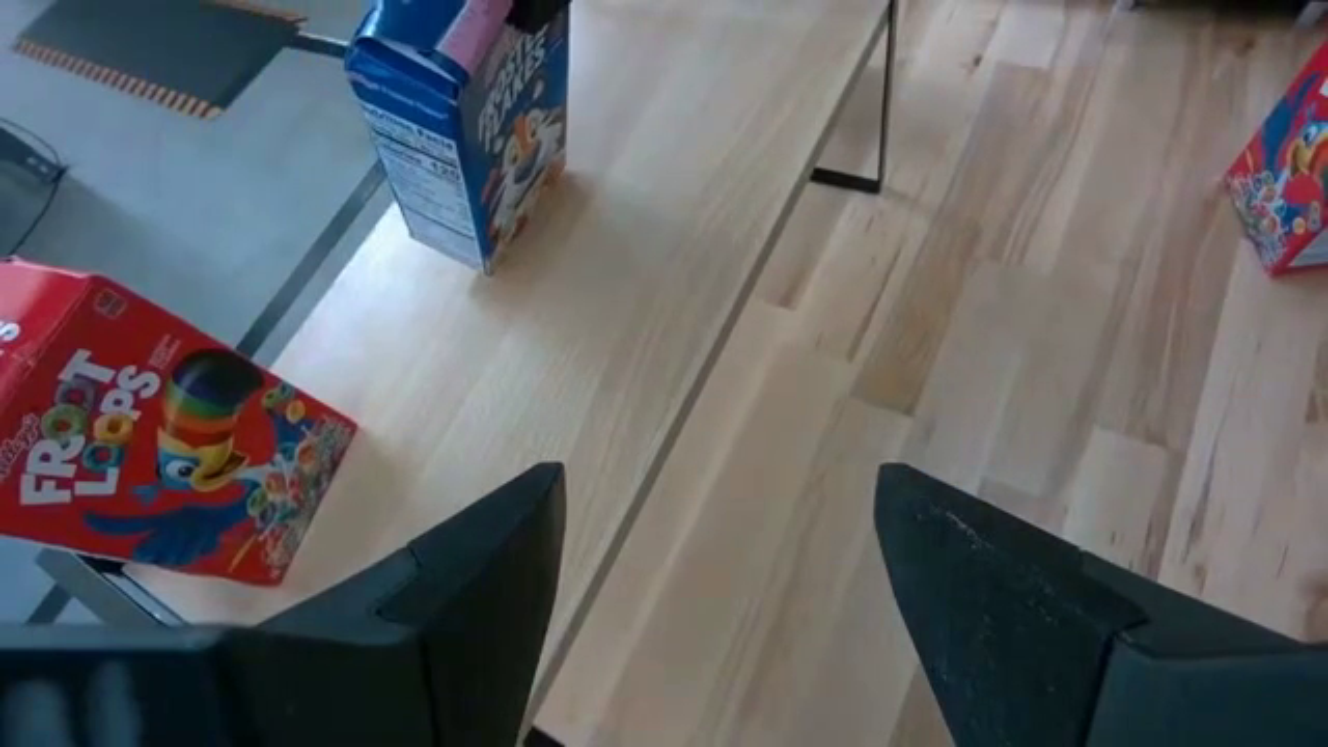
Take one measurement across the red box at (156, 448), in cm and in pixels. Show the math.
True span ≈ 7.7 cm
Edge pixels: (134, 560), (182, 322)
Span in pixels = √((182 - 134)² + (560 - 322)²) = 243 px
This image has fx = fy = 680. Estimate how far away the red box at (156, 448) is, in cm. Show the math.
Distance from the camera = focal length × true span / span in pixels = 680 × 7.7 / 243 = 21.5 cm
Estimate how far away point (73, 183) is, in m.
2.227
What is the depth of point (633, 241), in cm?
30.1
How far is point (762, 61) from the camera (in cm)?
33.2
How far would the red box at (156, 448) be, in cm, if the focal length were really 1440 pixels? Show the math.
Distance from the camera = focal length × true span / span in pixels = 1440 × 7.7 / 243 = 45.6 cm
